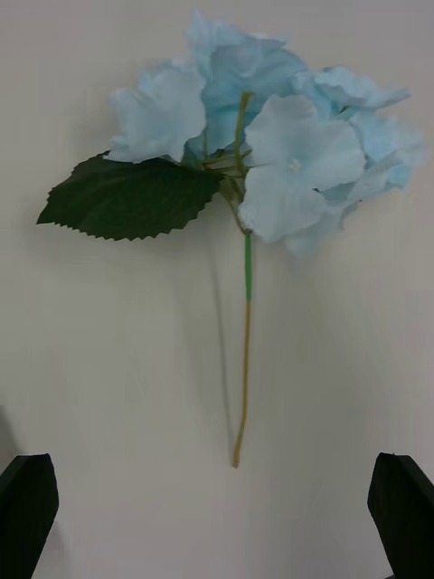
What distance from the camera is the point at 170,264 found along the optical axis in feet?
0.83

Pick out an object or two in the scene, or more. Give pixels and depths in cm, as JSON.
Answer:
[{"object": "blue flower", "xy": [271, 136], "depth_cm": 15.4}]

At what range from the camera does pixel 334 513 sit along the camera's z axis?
13.79 inches

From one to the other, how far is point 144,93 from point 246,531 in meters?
0.36

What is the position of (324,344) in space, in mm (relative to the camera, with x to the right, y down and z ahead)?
(92, 46, 300)

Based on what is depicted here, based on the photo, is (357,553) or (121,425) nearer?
(121,425)

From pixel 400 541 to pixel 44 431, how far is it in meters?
0.25

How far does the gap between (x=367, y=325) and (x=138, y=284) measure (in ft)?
0.64

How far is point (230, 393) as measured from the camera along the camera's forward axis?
0.951 ft

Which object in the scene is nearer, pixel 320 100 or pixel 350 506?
pixel 320 100

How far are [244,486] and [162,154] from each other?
28.7 centimetres

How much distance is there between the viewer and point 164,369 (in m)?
0.27

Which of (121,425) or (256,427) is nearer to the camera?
(121,425)

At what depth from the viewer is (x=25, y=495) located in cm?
8.9

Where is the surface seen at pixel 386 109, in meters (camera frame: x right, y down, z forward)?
(0.128, -0.135, 0.263)

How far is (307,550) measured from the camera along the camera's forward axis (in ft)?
1.16

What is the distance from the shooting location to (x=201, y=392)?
0.28 meters

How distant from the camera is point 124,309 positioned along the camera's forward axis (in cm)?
25.4
